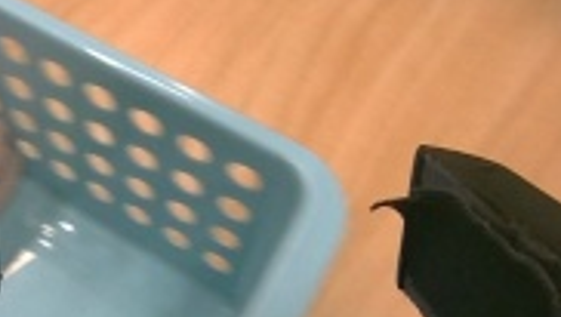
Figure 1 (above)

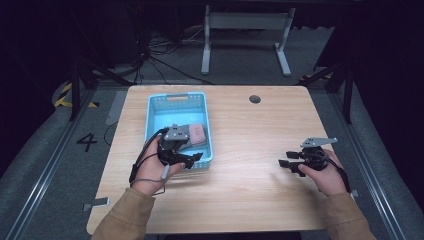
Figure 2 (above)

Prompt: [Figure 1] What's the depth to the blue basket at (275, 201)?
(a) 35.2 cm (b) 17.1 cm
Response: b

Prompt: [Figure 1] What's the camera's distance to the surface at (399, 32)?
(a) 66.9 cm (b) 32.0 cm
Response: b

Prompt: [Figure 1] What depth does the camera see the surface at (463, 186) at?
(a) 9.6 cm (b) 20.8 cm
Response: a

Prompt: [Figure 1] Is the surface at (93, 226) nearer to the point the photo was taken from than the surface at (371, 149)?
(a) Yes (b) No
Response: a

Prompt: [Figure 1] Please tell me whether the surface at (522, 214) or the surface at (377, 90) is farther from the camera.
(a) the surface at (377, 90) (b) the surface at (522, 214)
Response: a

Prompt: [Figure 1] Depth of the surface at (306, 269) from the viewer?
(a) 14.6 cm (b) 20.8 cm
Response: a

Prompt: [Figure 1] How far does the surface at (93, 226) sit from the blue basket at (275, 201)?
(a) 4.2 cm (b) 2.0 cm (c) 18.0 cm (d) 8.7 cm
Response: d

